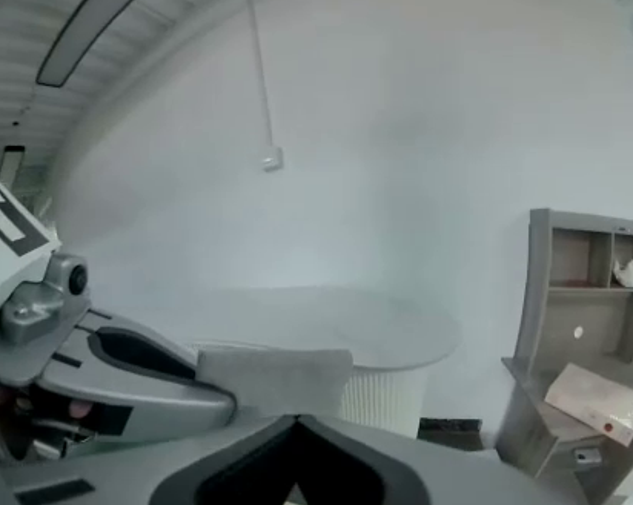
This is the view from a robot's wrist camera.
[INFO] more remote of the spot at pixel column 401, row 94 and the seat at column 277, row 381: the spot at pixel column 401, row 94
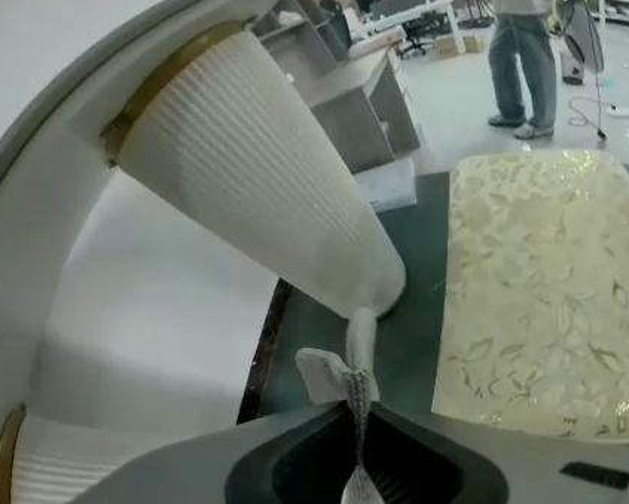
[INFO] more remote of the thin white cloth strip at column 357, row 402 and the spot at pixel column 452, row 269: the spot at pixel column 452, row 269
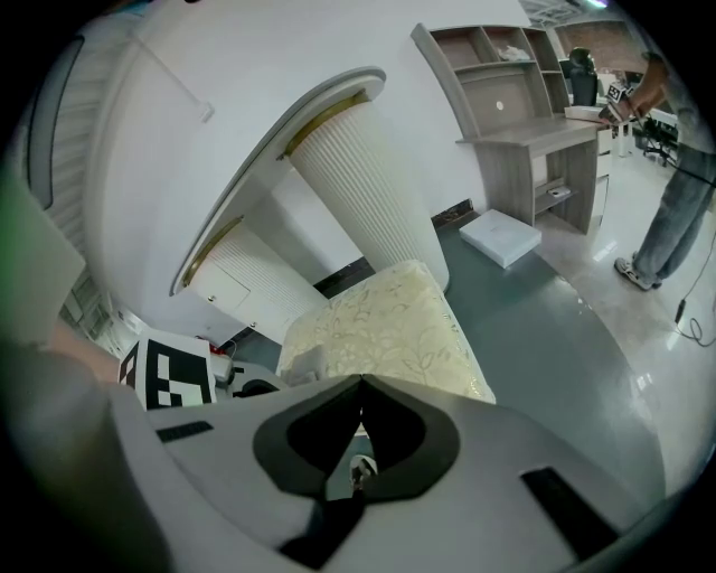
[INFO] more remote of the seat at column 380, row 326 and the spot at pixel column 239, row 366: the seat at column 380, row 326
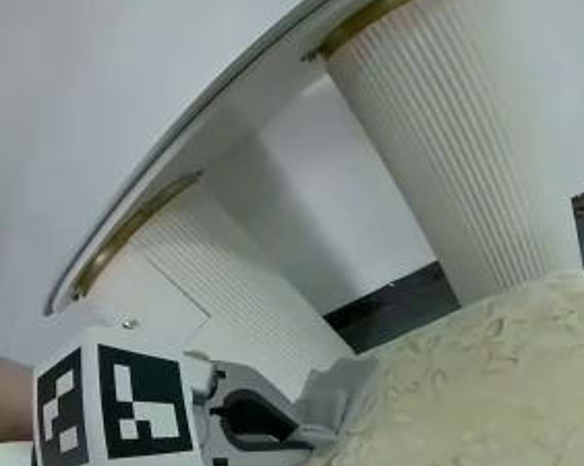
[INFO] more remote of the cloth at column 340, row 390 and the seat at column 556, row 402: the cloth
